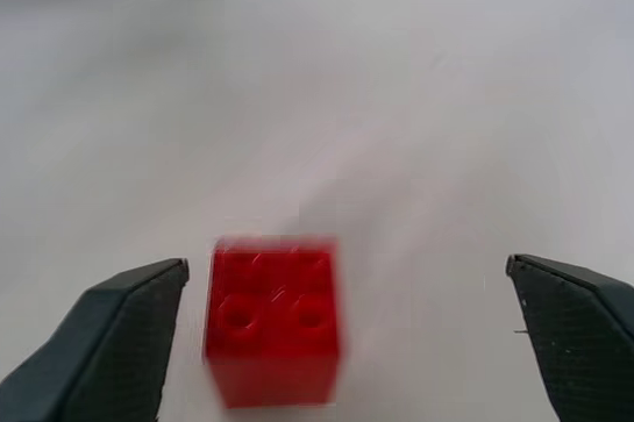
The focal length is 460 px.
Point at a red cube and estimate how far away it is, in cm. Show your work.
Location: (273, 320)
Opposite edges: (206, 324), (338, 323)
Apparent span = √((338 − 206)² + (324 − 323)²) = 132 px
Physical span ≈ 3.0 cm
Distance from the camera = focal length × physical span ÷ apparent span = 460 × 3.0 ÷ 132 = 10.5 cm
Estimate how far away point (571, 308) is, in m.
0.079
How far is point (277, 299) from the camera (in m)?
0.108
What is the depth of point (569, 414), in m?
0.079
